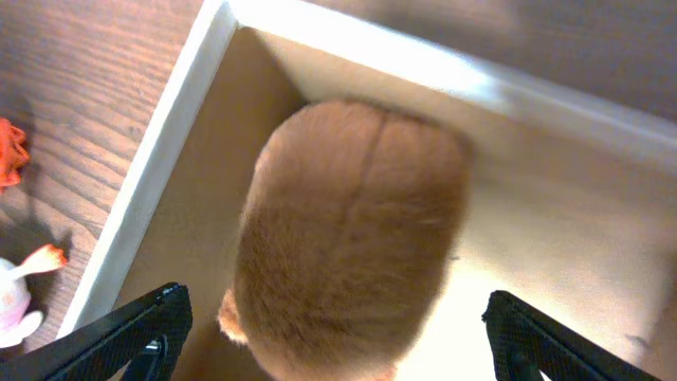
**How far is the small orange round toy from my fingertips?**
About 240 mm

